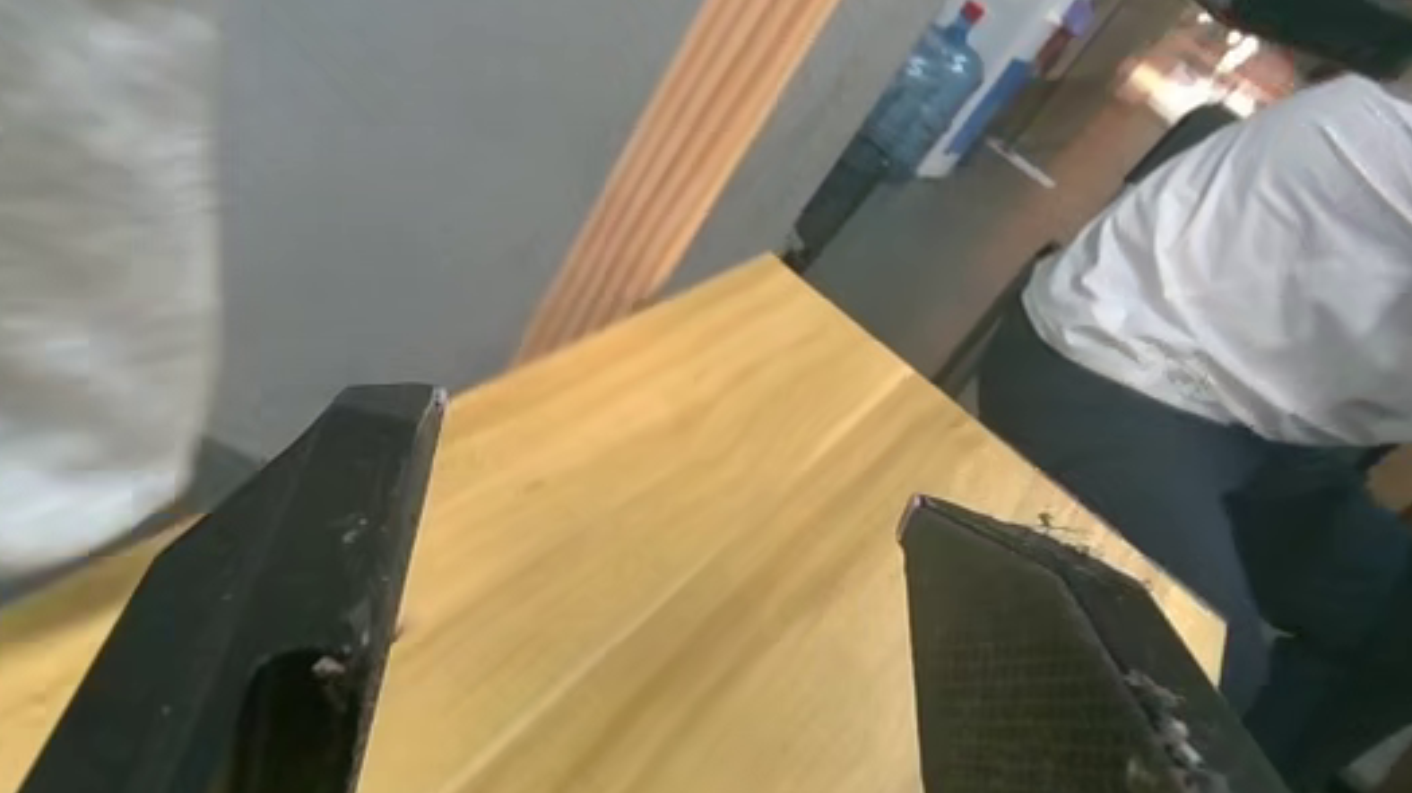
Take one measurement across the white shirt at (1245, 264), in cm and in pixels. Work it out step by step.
Physical size ~ 26.4 cm
Edges: (1245, 122), (1245, 426)
Size in the image = 426 - 122 = 304 px
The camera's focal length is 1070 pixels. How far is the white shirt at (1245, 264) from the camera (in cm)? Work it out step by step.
Depth = focal length * physical size / size in the image = 1070 * 26.4 / 304 = 92.9 cm
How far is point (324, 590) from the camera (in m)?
0.065
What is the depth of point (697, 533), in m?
0.366
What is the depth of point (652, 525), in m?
0.361
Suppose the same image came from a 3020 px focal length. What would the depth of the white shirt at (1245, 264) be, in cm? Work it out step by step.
Depth = focal length * physical size / size in the image = 3020 * 26.4 / 304 = 262.3 cm
